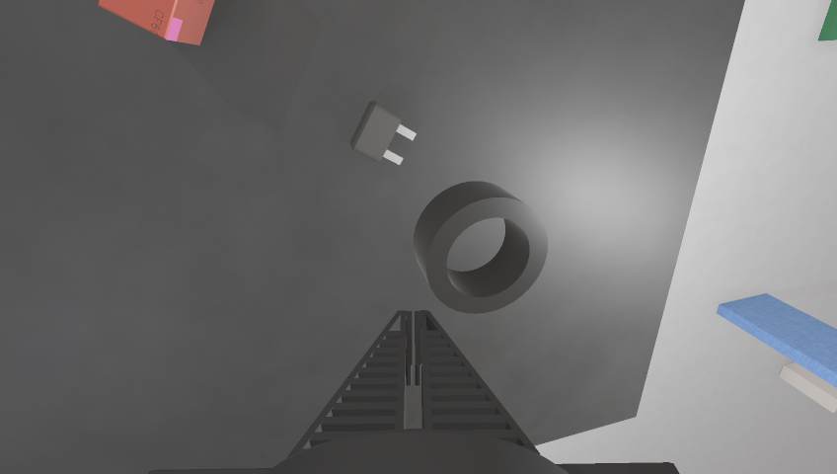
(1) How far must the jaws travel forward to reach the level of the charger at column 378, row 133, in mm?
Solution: 188
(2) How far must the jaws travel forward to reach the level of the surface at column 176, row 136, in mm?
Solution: 179
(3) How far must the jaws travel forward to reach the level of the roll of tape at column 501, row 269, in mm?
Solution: 199
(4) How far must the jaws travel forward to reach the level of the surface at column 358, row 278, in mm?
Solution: 190
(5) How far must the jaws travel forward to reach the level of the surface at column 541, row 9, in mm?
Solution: 250
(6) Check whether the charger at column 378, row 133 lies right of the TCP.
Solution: No
